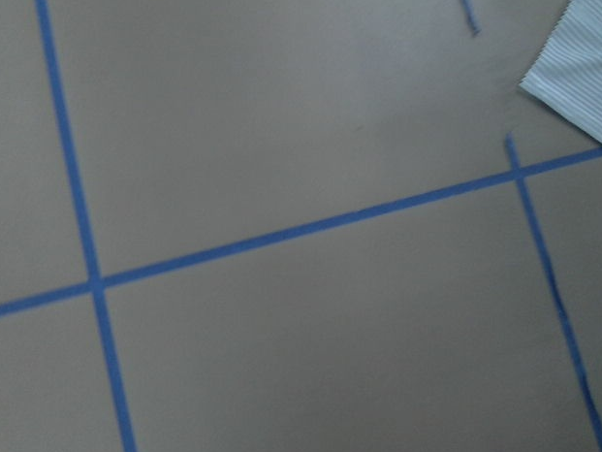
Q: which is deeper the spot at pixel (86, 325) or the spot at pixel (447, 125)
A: spot at pixel (447, 125)
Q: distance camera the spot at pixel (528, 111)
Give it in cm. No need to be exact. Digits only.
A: 45
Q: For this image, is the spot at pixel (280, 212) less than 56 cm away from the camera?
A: Yes.
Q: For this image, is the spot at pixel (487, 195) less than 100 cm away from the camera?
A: Yes.
